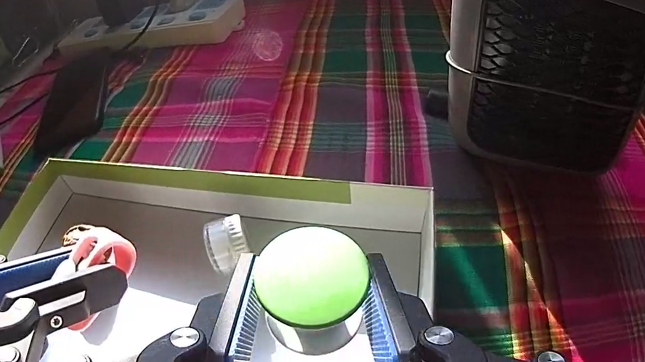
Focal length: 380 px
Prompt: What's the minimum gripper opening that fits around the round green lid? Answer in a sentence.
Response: From the image, the width of the round green lid is estimated at 3 centimeters.

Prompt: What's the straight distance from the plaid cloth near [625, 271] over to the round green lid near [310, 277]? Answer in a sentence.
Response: Taking depth into account, the plaid cloth near [625, 271] and the round green lid near [310, 277] are 18 centimeters apart.

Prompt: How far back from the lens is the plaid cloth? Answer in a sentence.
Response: The range from the camera to the plaid cloth is 15 centimeters.

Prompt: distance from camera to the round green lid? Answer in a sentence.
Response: The round green lid appears at a camera distance of 10 centimeters.

